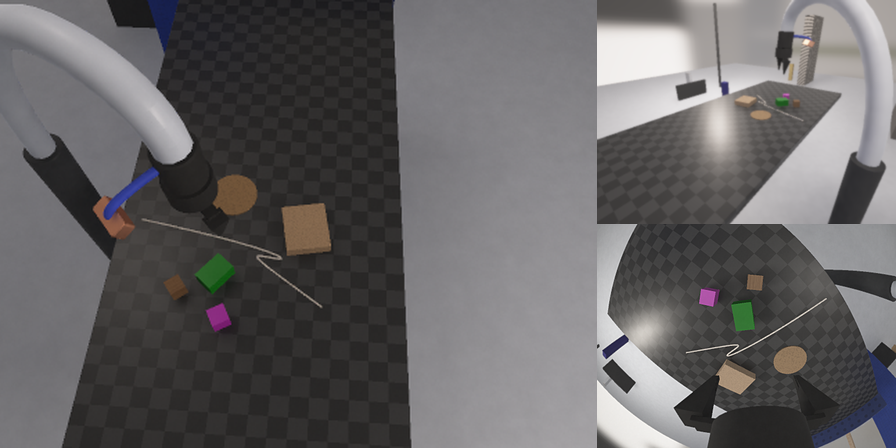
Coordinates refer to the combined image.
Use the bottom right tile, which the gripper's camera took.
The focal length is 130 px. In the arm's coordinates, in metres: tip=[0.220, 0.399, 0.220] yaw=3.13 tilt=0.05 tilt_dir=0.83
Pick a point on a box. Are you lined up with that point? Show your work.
Box: pixel (735, 377)
Going straight down, the gripper lands at: (755, 323)
Offset right in the picture: about -0.057 m
Offset up in the picture: about -0.160 m
Picture right, in the arm's axes = (cos(yaw), sin(yaw)) = (cos(3.13), sin(3.13)) = (-1.000, 0.012)
Picture up, in the arm's axes = (-sin(yaw), cos(yaw)) = (-0.012, -1.000)
Move = offset right * picture right + offset up * picture up = -0.057 * (-1.000, 0.012) + (-0.160) * (-0.012, -1.000) = (0.059, 0.159) m
Goal = tip + move = (0.220, 0.399) + (0.059, 0.159) = (0.279, 0.558) m
Length of the move = sqrt(0.059^2 + 0.159^2) = 0.170 m
Lined up (within 0.02 m)? 0.170 >= 0.02, so no
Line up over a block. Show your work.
Block: pixel (743, 315)
Going straight down, the gripper lands at: (755, 323)
Offset right in the picture: about -0.028 m
Offset up in the picture: about 0.032 m
Picture right, in the arm's axes = (cos(yaw), sin(yaw)) = (cos(3.13), sin(3.13)) = (-1.000, 0.012)
Picture up, in the arm's axes = (-sin(yaw), cos(yaw)) = (-0.012, -1.000)
Move = offset right * picture right + offset up * picture up = -0.028 * (-1.000, 0.012) + 0.032 * (-0.012, -1.000) = (0.028, -0.032) m
Goal = tip + move = (0.220, 0.399) + (0.028, -0.032) = (0.248, 0.367) m
Length of the move = sqrt(0.028^2 + (-0.032)^2) = 0.043 m
Lined up to begin with (within 0.02 m)? 0.043 >= 0.02, so no
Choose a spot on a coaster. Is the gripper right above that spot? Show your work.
Coaster: pixel (790, 359)
Going straight down, the gripper lands at: (755, 323)
Offset right in the picture: about 0.103 m
Offset up in the picture: about -0.108 m
Picture right, in the arm's axes = (cos(yaw), sin(yaw)) = (cos(3.13), sin(3.13)) = (-1.000, 0.012)
Picture up, in the arm's axes = (-sin(yaw), cos(yaw)) = (-0.012, -1.000)
Move = offset right * picture right + offset up * picture up = 0.103 * (-1.000, 0.012) + (-0.108) * (-0.012, -1.000) = (-0.102, 0.109) m
Goal = tip + move = (0.220, 0.399) + (-0.102, 0.109) = (0.118, 0.508) m
Length of the move = sqrt((-0.102)^2 + 0.109^2) = 0.149 m
Lined up (within 0.02 m)? 0.149 >= 0.02, so no
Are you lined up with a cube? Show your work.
Cube: pixel (754, 282)
Going straight down, the gripper lands at: (755, 323)
Offset right in the picture: about -0.004 m
Offset up in the picture: about 0.103 m
Picture right, in the arm's axes = (cos(yaw), sin(yaw)) = (cos(3.13), sin(3.13)) = (-1.000, 0.012)
Picture up, in the arm's axes = (-sin(yaw), cos(yaw)) = (-0.012, -1.000)
Move = offset right * picture right + offset up * picture up = -0.004 * (-1.000, 0.012) + 0.103 * (-0.012, -1.000) = (0.003, -0.103) m
Goal = tip + move = (0.220, 0.399) + (0.003, -0.103) = (0.223, 0.296) m
Length of the move = sqrt(0.003^2 + (-0.103)^2) = 0.103 m
Lined up (within 0.02 m)? 0.103 >= 0.02, so no
